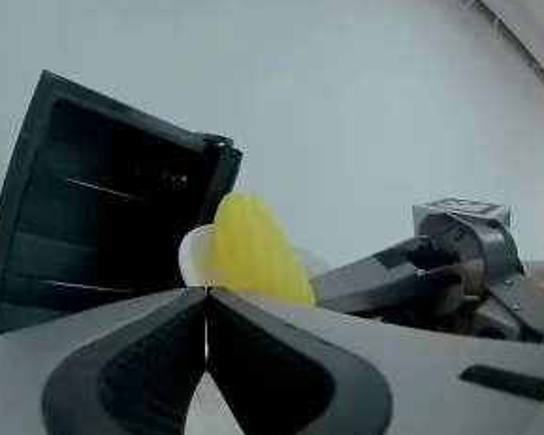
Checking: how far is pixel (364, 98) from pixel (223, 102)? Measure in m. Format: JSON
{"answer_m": 0.759}
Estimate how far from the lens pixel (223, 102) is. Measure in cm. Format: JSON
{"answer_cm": 115.9}
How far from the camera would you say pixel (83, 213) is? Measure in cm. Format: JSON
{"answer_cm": 65.5}
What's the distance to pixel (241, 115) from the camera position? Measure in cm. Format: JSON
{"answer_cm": 120.5}
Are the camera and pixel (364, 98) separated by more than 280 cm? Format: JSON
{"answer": false}
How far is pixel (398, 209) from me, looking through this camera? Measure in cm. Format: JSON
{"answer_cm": 165.3}
